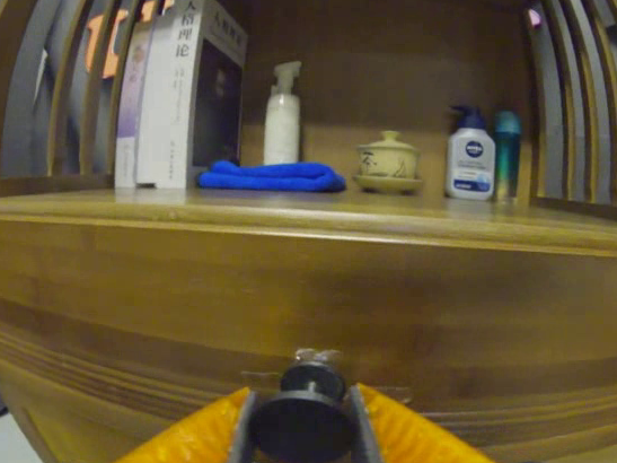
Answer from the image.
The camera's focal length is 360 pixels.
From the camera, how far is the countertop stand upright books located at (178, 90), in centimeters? 33.6 cm
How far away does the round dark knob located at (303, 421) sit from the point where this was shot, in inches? 4.0 in
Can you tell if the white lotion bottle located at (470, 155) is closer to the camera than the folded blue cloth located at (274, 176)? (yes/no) No
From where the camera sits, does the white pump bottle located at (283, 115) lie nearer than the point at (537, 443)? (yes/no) No
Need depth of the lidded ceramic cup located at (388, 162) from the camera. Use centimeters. 39.9 cm
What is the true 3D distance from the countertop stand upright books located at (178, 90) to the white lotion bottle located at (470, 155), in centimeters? 35.6 cm
